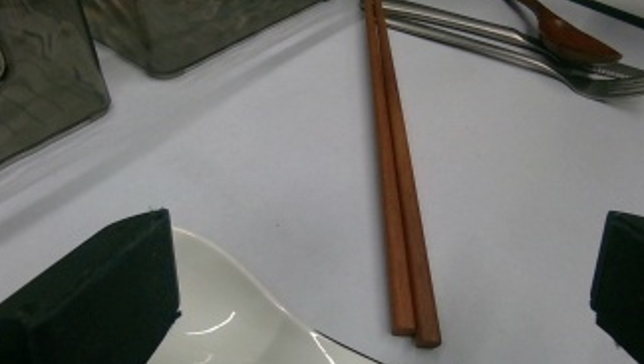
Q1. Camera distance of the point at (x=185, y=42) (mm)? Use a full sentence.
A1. Measured from the camera, the point at (x=185, y=42) is 217 millimeters away.

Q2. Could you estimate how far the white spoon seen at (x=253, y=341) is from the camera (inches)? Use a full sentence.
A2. The white spoon seen at (x=253, y=341) is at a depth of 4.9 inches.

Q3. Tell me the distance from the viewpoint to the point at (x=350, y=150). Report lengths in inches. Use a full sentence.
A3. The point at (x=350, y=150) appears at a camera distance of 7.9 inches.

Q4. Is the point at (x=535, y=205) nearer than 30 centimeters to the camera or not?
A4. yep

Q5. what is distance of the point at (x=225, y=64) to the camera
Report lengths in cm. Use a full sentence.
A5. The estimated depth of the point at (x=225, y=64) from the camera is 23.5 centimeters.

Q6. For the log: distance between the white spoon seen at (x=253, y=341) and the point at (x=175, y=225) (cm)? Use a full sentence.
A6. The point at (x=175, y=225) lies at a distance from the white spoon seen at (x=253, y=341) of about 5.9 centimeters.

